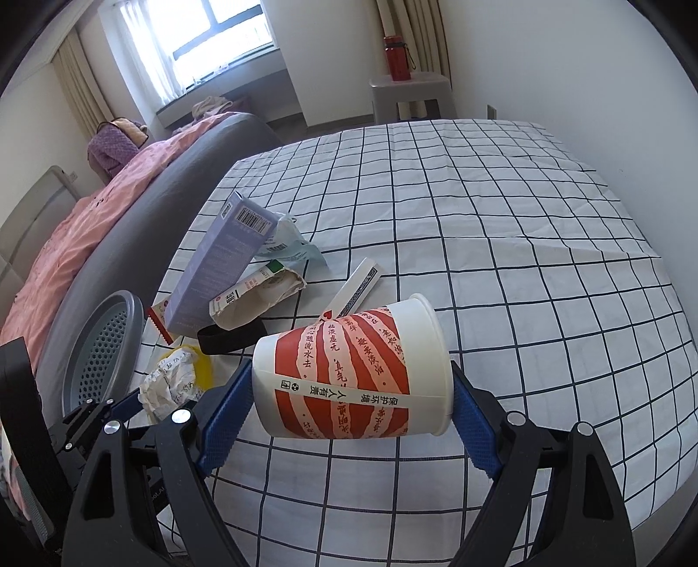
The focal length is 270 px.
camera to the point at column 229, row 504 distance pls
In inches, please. 5.7
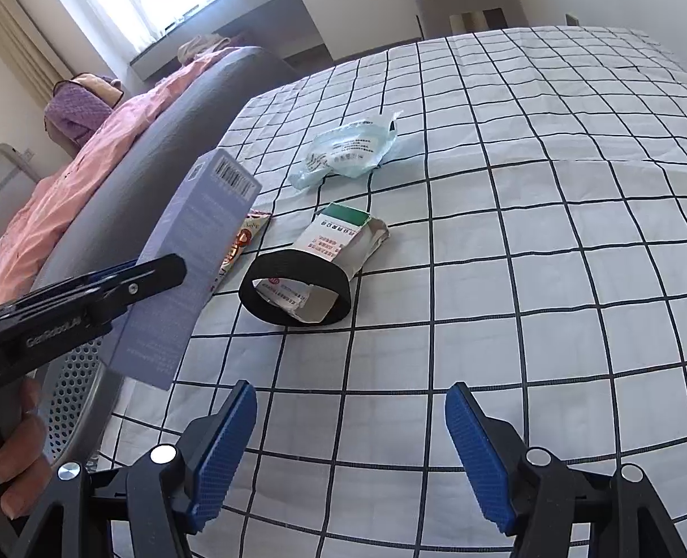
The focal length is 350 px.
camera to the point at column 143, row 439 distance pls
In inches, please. 8.3
